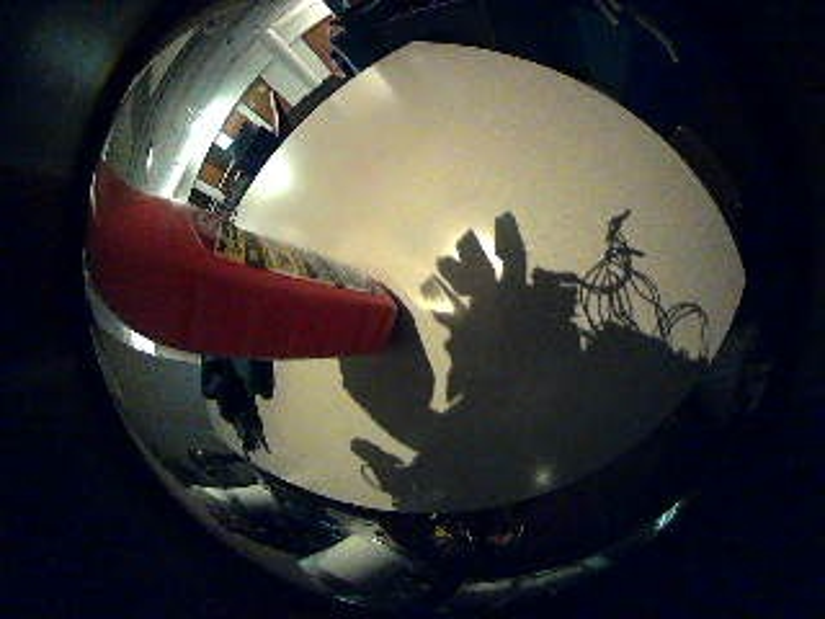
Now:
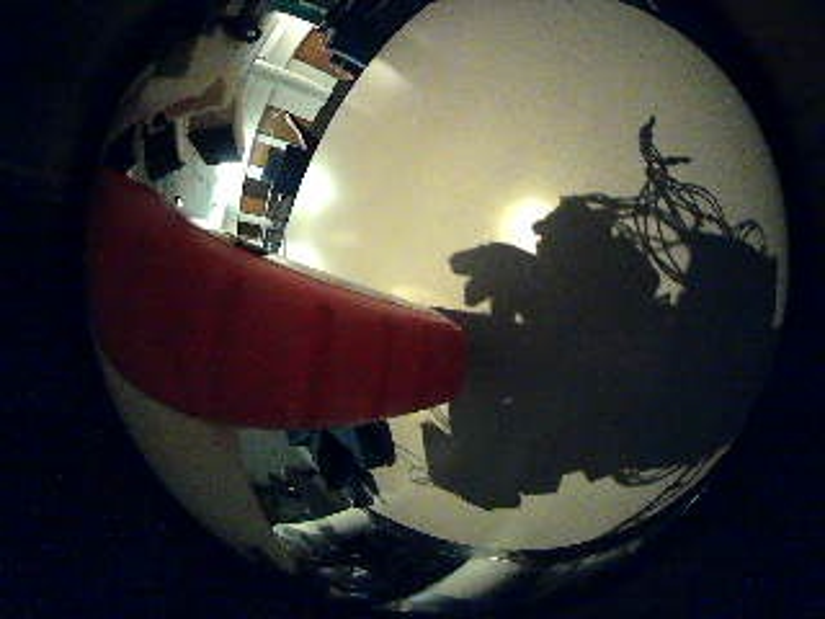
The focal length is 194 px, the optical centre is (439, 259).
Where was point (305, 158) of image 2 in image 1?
[274, 143]
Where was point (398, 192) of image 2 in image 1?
[315, 195]
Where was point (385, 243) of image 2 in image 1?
[299, 226]
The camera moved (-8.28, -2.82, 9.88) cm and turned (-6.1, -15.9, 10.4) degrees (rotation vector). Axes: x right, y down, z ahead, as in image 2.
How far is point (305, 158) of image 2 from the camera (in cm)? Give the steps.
In image 1: (274, 143)
Lens distortion: too large to triangulate
Depth by eye ≈ 129.9 cm
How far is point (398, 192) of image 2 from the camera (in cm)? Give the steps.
In image 1: (315, 195)
Lens distortion: too large to triangulate
Depth by eye ≈ 17.1 cm
